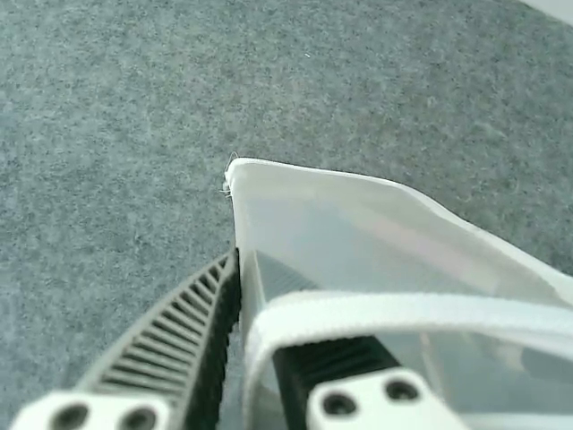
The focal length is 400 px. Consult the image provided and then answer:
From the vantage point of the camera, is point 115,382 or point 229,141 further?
point 229,141

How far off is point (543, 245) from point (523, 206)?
0.031 meters

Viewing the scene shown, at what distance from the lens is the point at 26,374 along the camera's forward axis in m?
0.229

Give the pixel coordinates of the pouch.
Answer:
[358,233]

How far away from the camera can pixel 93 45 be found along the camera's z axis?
0.904 feet

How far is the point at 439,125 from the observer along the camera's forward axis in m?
0.306

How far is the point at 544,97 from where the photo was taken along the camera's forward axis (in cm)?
32.0

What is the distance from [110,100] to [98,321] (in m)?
0.141

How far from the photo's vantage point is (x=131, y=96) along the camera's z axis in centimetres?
27.0

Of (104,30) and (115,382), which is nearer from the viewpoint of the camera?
(115,382)

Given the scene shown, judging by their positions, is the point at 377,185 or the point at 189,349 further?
the point at 377,185

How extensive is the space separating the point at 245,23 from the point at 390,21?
0.378ft

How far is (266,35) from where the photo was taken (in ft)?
0.956

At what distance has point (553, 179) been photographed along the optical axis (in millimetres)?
307

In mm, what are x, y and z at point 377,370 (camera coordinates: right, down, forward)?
(19, 31, 82)

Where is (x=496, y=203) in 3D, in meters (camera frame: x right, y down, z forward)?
(0.156, -0.011, 0.301)

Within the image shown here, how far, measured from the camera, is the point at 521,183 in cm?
30.5

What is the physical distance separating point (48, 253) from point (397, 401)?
237mm
